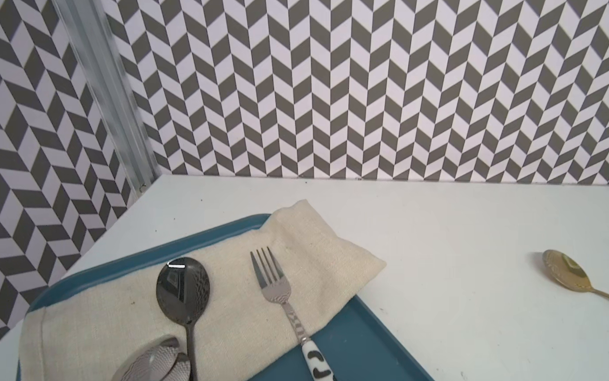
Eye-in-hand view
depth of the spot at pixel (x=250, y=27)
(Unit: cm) I'd say 42.7 cm.
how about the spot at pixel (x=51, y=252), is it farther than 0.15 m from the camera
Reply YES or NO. YES.
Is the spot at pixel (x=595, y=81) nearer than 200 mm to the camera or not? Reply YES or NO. NO.
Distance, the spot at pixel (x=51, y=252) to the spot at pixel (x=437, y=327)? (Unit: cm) My estimate is 44.4 cm.
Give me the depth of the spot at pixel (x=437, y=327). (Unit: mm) Close to 249 mm.
